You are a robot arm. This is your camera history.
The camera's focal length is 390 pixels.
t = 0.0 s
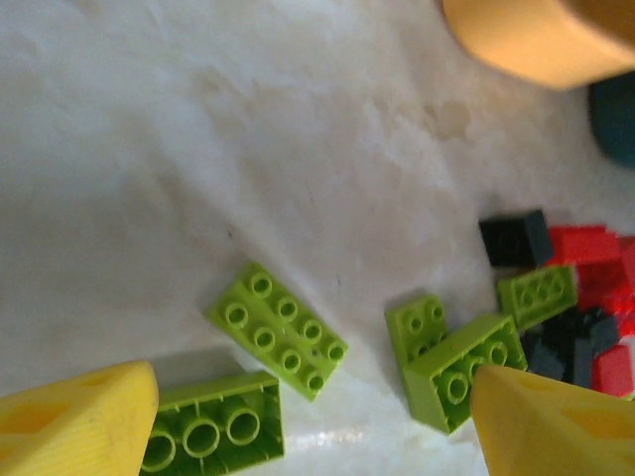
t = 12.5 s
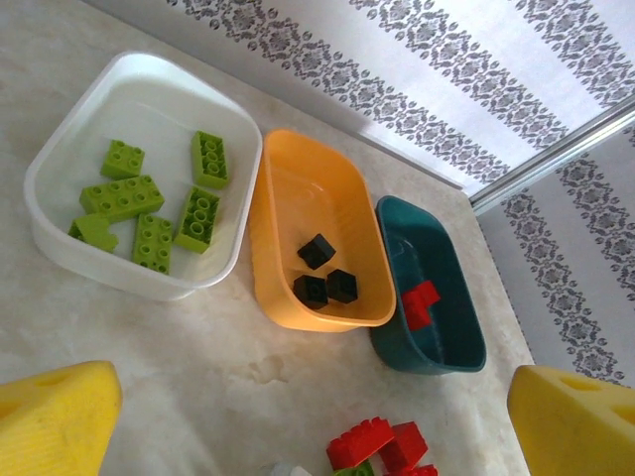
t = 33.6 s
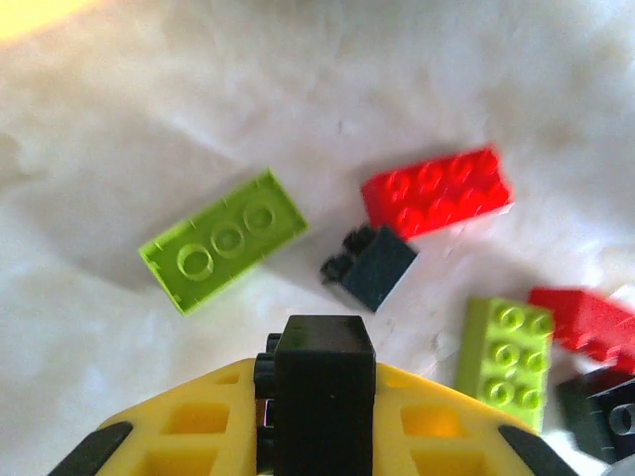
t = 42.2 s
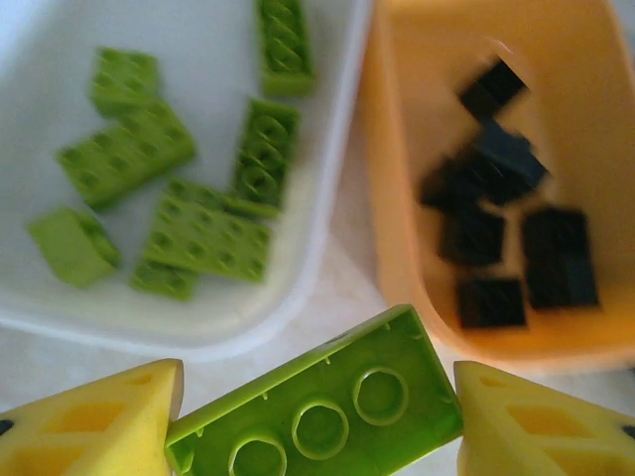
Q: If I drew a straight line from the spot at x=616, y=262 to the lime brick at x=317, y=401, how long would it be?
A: Roughly 23.5 centimeters
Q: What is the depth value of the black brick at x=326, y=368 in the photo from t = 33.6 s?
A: Roughly 6.4 centimeters
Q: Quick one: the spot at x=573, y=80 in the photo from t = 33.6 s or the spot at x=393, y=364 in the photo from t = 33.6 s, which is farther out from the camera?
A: The spot at x=573, y=80 in the photo from t = 33.6 s
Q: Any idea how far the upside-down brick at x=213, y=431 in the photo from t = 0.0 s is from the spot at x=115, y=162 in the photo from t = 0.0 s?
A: Roughly 11.2 centimeters
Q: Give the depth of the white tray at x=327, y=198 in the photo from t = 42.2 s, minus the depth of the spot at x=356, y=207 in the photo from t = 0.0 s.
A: -3.5 centimeters
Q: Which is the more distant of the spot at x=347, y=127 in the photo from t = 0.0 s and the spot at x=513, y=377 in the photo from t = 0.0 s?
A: The spot at x=347, y=127 in the photo from t = 0.0 s
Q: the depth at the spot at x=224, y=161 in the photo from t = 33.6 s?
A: Roughly 17.7 centimeters
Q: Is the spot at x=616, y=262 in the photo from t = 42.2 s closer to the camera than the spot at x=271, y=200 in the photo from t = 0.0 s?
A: No
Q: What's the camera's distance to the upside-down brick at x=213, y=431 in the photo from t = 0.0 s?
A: Roughly 14.6 centimeters
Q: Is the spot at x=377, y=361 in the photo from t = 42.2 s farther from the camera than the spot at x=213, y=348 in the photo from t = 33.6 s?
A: No
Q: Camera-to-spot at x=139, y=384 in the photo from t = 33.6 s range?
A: Roughly 16.0 centimeters
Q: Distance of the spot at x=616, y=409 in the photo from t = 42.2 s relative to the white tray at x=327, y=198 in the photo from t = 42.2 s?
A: Roughly 23.8 centimeters
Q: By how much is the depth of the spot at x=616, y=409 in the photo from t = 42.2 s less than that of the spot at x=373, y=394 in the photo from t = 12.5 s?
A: 20.0 centimeters
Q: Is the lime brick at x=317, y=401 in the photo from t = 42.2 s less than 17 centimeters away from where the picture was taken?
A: Yes
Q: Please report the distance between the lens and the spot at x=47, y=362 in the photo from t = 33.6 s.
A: Roughly 15.4 centimeters
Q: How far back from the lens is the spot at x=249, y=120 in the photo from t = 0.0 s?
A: Roughly 18.2 centimeters
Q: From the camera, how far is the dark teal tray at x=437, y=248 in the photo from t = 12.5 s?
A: Roughly 61.3 centimeters
